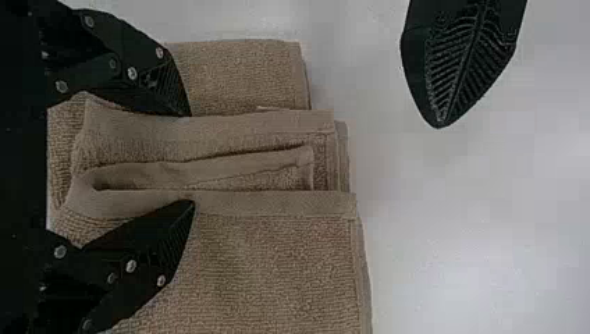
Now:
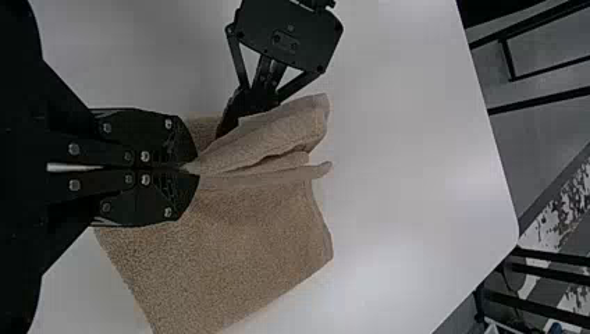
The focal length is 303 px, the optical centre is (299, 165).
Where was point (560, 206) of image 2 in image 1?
out of view
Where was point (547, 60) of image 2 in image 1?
out of view
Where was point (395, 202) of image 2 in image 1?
[506, 162]
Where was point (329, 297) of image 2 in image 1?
[405, 313]
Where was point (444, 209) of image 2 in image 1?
out of view
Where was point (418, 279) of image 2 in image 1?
[559, 284]
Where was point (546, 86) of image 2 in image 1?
out of view
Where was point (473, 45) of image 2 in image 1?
out of view
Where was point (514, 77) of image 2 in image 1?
out of view
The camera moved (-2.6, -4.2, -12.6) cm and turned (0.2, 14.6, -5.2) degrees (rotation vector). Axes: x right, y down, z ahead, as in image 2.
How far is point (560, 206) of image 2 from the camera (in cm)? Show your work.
Same point in image 1: out of view, so can't triangulate
Estimated depth ≈ 256.6 cm
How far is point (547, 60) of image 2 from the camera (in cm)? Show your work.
Same point in image 1: out of view, so can't triangulate
Estimated depth ≈ 260.4 cm
